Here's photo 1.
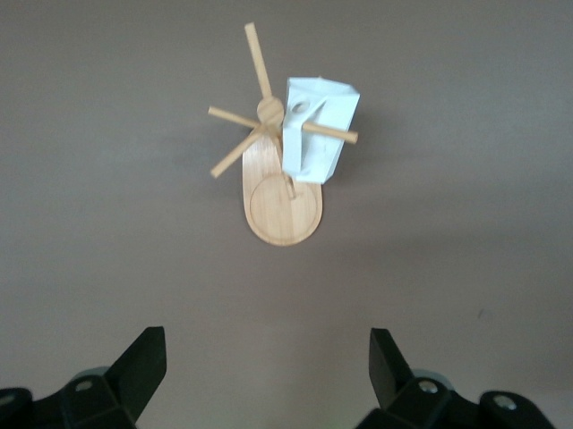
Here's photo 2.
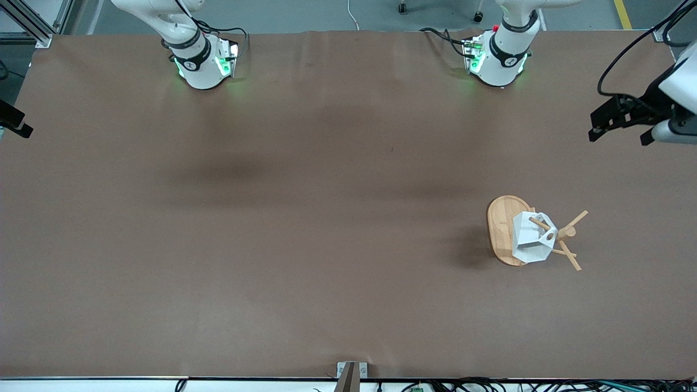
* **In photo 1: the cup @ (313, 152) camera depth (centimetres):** 37.4
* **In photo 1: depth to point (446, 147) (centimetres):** 61.2
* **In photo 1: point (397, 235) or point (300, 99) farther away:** point (397, 235)
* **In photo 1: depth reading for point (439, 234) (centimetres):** 63.3
